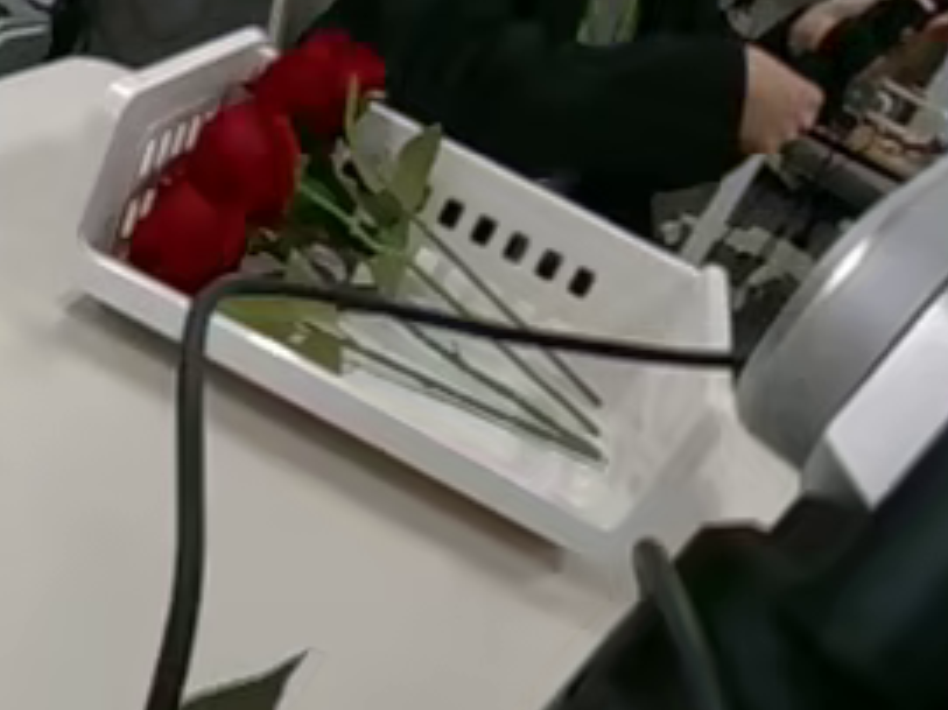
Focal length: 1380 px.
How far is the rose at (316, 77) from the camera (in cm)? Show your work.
Real size: about 5.1 cm
Edge pixels: (292, 53), (349, 109)
Size in the image = sqrt((349 - 292)^2 + (109 - 53)^2) = 80 px
Distance from the camera = focal length * real size / size in the image = 1380 * 5.1 / 80 = 88.0 cm
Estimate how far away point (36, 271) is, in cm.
78.1
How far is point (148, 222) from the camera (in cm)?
78.0
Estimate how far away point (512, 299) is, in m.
0.951
